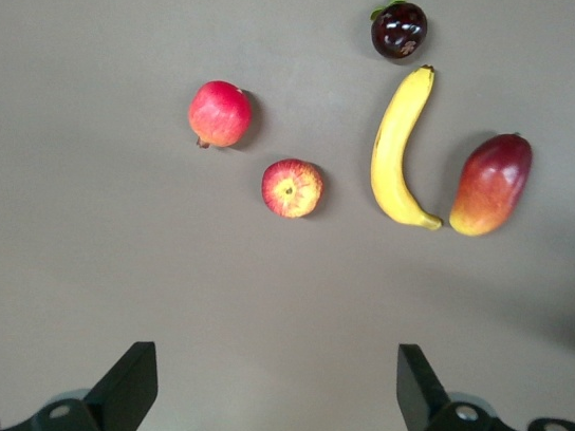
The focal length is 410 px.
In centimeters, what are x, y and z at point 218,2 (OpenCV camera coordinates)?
(-9.0, -27.8, 53.1)

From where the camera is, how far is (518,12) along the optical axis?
439mm

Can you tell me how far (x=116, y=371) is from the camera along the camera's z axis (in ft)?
0.429

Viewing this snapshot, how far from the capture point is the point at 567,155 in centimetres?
45.1

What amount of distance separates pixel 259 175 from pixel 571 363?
459 millimetres

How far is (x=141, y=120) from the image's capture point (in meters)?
0.595

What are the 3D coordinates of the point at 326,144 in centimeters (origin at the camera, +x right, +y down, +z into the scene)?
(5.0, -9.2, 52.8)

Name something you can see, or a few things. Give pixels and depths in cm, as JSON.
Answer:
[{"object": "apple", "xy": [292, 188], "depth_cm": 48.7}]

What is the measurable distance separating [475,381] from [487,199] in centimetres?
25.5

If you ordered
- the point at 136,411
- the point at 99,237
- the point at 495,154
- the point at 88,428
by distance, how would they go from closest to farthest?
the point at 88,428
the point at 136,411
the point at 495,154
the point at 99,237

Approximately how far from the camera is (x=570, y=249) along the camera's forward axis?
46.8cm

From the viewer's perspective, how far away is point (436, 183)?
1.634ft

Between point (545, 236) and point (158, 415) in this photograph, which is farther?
point (158, 415)

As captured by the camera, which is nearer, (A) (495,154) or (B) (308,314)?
(A) (495,154)

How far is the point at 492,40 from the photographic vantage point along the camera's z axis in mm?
451

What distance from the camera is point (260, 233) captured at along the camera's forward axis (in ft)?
1.891

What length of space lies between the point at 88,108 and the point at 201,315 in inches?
13.90

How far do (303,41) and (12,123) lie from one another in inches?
19.15
